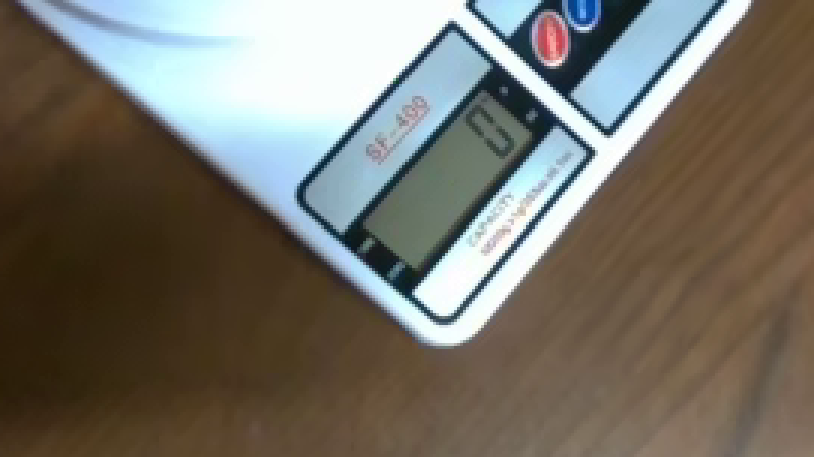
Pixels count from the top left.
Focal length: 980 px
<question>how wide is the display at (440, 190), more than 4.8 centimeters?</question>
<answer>No</answer>
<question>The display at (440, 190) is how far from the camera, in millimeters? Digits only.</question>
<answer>272</answer>
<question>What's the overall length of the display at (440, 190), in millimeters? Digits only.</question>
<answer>51</answer>
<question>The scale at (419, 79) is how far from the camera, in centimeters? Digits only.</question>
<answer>27.1</answer>
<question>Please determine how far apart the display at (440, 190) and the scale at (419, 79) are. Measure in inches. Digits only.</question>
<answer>1.2</answer>
